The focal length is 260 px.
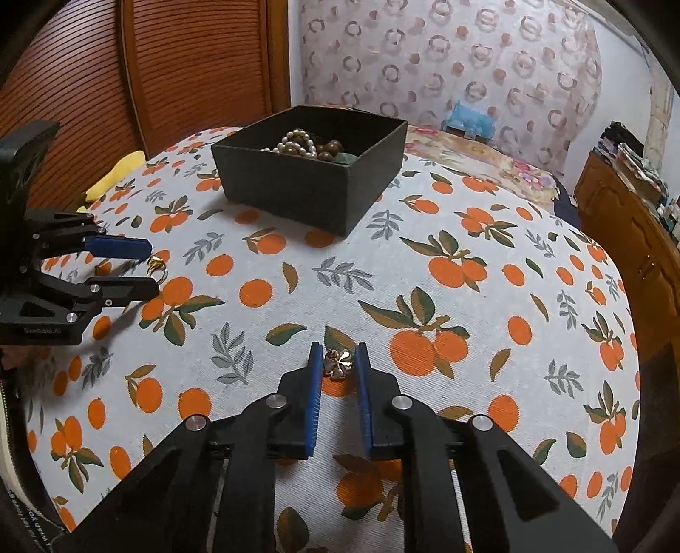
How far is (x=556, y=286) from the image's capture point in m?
0.159

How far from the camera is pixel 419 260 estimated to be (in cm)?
17.2

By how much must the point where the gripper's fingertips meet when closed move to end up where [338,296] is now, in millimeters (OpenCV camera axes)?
(-2, -31, 25)

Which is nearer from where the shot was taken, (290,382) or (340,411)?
(290,382)

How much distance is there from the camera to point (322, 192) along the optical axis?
6.37 inches

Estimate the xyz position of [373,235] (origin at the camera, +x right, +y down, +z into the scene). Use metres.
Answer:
(0.025, -0.037, 0.186)

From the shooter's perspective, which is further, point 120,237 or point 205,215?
point 205,215

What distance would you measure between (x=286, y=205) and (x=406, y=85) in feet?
6.559

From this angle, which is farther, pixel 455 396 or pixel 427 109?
pixel 427 109

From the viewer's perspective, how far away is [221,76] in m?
0.752

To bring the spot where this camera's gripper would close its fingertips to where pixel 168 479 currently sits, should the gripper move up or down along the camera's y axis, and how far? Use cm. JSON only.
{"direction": "down", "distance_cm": 1.6}

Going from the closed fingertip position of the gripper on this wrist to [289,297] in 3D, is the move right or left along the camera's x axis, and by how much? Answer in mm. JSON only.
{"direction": "left", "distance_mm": 31}

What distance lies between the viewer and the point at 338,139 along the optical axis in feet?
0.812

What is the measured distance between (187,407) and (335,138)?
0.273 metres

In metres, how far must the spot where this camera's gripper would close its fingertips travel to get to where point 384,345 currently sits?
0.025

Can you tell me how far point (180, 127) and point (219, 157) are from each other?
35.34 inches

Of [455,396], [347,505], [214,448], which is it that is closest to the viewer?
[214,448]

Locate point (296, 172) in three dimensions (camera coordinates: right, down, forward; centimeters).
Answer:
(-2.8, -7.5, 15.9)

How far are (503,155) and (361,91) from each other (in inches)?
49.92

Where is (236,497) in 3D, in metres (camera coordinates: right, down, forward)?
(-0.023, 0.048, 0.041)

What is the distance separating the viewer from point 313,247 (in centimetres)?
17.9

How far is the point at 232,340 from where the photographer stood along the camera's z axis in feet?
0.446

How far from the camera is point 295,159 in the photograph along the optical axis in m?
0.151

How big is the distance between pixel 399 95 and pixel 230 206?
200.0 cm

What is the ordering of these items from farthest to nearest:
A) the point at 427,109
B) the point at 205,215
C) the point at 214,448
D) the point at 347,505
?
1. the point at 427,109
2. the point at 205,215
3. the point at 347,505
4. the point at 214,448

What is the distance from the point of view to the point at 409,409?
0.247 ft

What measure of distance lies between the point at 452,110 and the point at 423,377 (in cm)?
206.9
